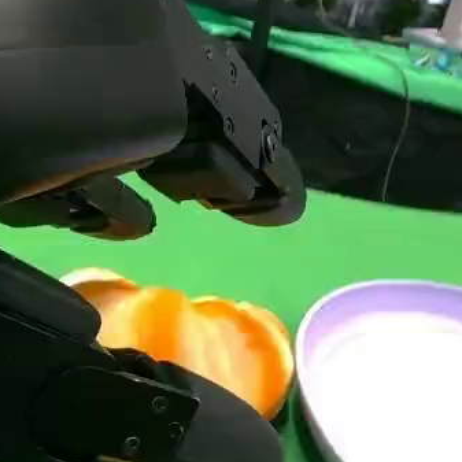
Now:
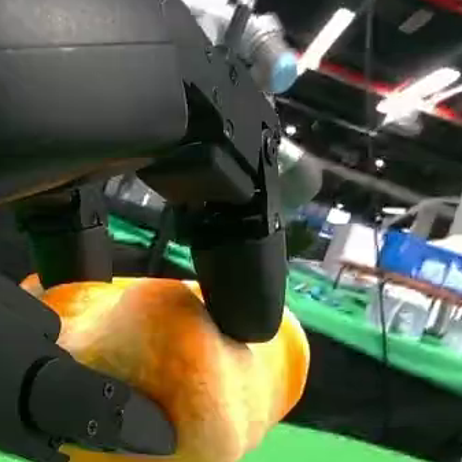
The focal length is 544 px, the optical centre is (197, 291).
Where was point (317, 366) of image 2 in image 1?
[450, 148]
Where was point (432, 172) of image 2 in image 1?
out of view
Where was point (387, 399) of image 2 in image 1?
out of view
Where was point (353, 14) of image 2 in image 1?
out of view
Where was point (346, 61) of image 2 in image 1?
out of view
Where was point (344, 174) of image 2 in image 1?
out of view
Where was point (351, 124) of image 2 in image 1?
out of view
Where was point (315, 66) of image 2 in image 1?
out of view
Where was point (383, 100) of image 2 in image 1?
out of view
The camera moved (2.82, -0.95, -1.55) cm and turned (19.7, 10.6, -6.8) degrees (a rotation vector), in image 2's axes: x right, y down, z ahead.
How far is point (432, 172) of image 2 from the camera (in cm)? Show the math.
In image 1: out of view, so can't triangulate
Depth by eye: about 596.0 cm
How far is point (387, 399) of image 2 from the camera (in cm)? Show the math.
In image 1: out of view, so can't triangulate
Depth by eye: about 89.6 cm
